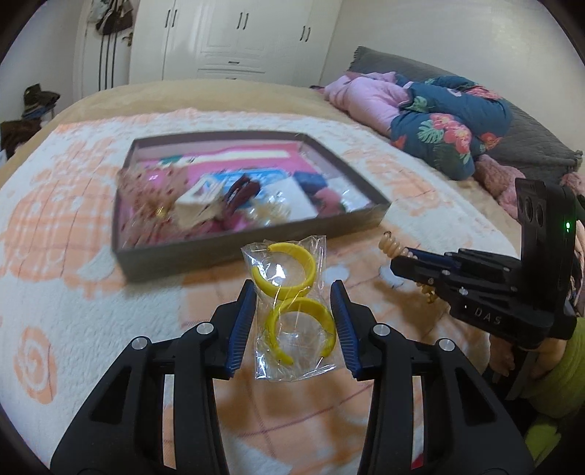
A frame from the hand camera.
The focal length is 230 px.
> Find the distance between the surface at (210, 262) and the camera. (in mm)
Around 176 millimetres.
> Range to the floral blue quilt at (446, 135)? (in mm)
Roughly 558 millimetres.
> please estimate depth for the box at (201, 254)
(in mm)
Estimated at 165 millimetres.
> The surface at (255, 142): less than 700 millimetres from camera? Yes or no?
Yes.
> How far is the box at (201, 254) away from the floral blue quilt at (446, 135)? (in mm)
Roughly 771 millimetres.
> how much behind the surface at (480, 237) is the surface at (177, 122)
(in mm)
Something like 68 millimetres.
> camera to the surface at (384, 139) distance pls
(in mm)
I'd estimate 744 millimetres.
